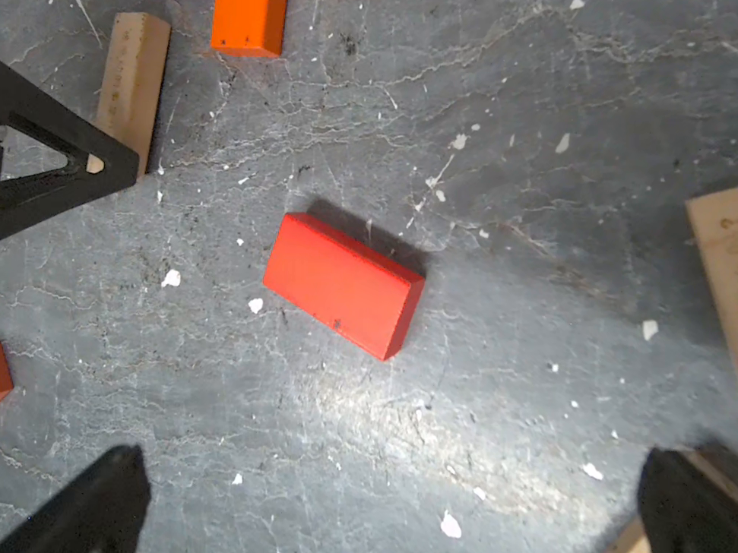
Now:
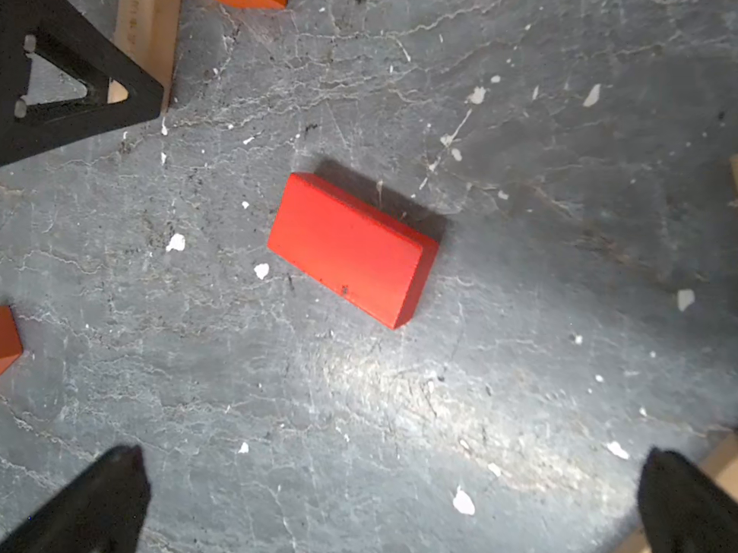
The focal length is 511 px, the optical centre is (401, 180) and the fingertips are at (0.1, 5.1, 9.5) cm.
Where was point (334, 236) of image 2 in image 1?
[326, 273]
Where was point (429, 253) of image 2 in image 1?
[416, 288]
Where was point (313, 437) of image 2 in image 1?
[306, 467]
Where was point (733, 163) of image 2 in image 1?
[687, 207]
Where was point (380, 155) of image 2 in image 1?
[369, 195]
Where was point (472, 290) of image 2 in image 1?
[456, 322]
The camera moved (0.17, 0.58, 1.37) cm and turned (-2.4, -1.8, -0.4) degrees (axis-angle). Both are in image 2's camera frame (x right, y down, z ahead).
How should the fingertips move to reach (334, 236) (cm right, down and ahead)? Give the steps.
Same point in image 1: (326, 273)
Lens distortion: small, but non-square pixels can throw off triangulation
Depth by eye ≈ 18.3 cm
Right of the camera = (x − centre x) × depth / focal length = (334 − 401) × 18.3 / 511 = -2.4 cm
Down from the camera = (y − centre y) × depth / focal length = (236 − 180) × 18.3 / 511 = 2.0 cm
From the fingertips = (right, down, depth) − fingertips = (-2.4, 2.0, 18.3) − (0.1, 5.1, 9.5) = (-2.5, -3.1, 8.8) cm
Between the fingers? no
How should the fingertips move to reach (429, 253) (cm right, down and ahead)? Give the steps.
Same point in image 1: (416, 288)
Lens distortion: small, but non-square pixels can throw off triangulation
Depth by eye ≈ 17.6 cm
Right of the camera ≈ 1.0 cm
Down from the camera ≈ 2.3 cm
From the fingertips = (right, down, depth) − fingertips = (1.0, 2.3, 17.6) − (0.1, 5.1, 9.5) = (0.9, -2.8, 8.1) cm
Between the fingers? no
